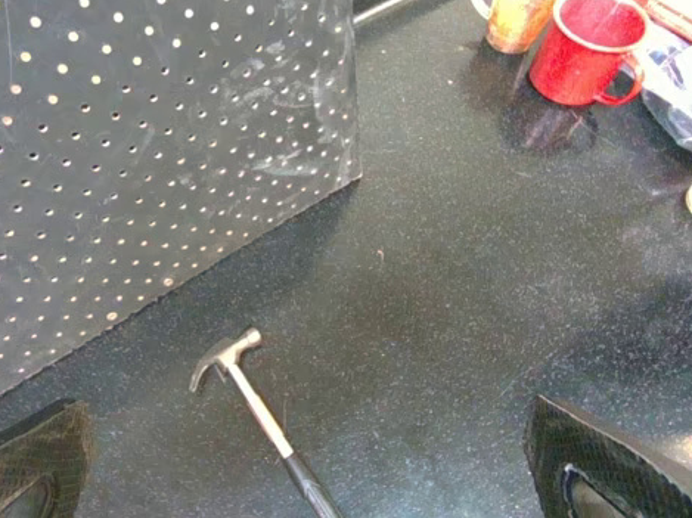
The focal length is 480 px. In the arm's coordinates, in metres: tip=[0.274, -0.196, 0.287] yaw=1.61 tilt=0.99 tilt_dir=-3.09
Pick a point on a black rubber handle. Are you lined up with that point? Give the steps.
Black rubber handle: at (313, 490)
Going straight down, the gripper lands at: (318, 483)
Gap right in the image: about -0.003 m
Gap up in the image: about -0.004 m
Image right, in the arm's axes = (cos(yaw), sin(yaw)) = (cos(1.61), sin(1.61)) = (-0.039, 0.999)
Image up, in the arm's axes = (-sin(yaw), cos(yaw)) = (-0.999, -0.039)
Move = gap right * image right + gap up * image up = -0.003 * (-0.039, 0.999) + (-0.004) * (-0.999, -0.039) = (0.004, -0.003) m
New position = tip + move = (0.274, -0.196) + (0.004, -0.003) = (0.278, -0.199) m
Distance to move = sqrt(0.004^2 + (-0.003)^2) = 0.005 m
Lined up (within 0.02 m)? 0.005 < 0.02, so yes
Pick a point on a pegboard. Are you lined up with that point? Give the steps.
Pegboard: at (93, 129)
Going straight down, the gripper lands at: (318, 483)
Gap right in the image: about -0.135 m
Gap up in the image: about 0.179 m
Image right, in the arm's axes = (cos(yaw), sin(yaw)) = (cos(1.61), sin(1.61)) = (-0.039, 0.999)
Image up, in the arm's axes = (-sin(yaw), cos(yaw)) = (-0.999, -0.039)
Move = gap right * image right + gap up * image up = -0.135 * (-0.039, 0.999) + 0.179 * (-0.999, -0.039) = (-0.174, -0.142) m
New position = tip + move = (0.274, -0.196) + (-0.174, -0.142) = (0.100, -0.338) m
Distance to move = sqrt((-0.174)^2 + (-0.142)^2) = 0.225 m
Lined up (within 0.02 m)? 0.225 >= 0.02, so no
